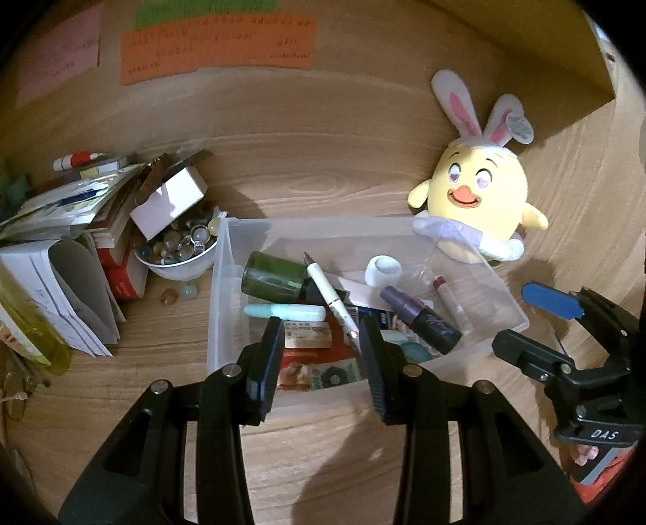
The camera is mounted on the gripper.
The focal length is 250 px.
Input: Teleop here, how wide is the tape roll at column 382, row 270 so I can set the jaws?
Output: Approx. 1.5 in
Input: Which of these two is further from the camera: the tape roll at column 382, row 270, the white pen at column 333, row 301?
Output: The tape roll
